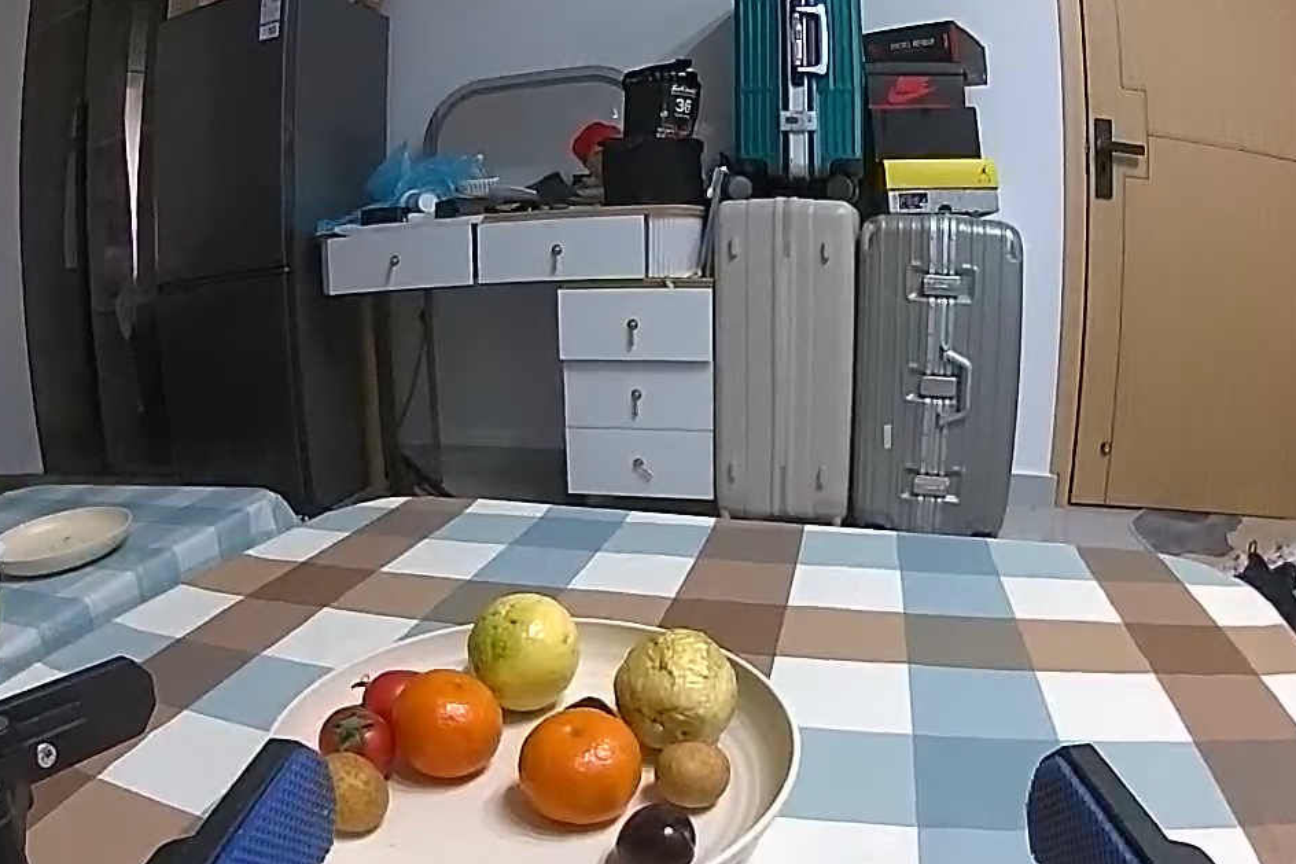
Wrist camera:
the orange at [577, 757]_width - 4.1 centimeters
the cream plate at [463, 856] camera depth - 25.8 centimeters
